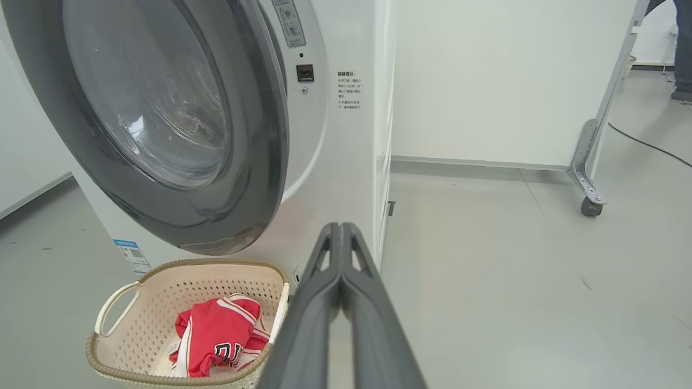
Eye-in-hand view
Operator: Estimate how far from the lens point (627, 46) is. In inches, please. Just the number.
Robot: 31.3
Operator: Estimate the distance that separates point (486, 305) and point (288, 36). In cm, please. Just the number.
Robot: 61.4
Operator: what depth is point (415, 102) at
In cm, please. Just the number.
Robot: 97.5
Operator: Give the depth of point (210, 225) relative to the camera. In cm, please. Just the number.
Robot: 41.5
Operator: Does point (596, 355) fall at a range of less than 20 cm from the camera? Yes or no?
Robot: No
